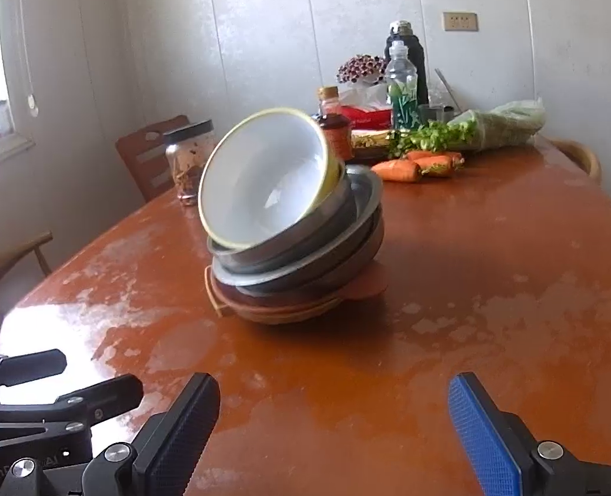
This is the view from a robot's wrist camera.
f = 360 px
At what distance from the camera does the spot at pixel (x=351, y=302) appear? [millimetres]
286 mm
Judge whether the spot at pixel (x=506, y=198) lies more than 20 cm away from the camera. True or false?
true
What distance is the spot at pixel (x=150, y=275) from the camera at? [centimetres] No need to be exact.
40 cm
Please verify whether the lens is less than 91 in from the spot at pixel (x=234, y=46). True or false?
true
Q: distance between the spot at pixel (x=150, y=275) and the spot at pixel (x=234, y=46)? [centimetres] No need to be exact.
123 cm
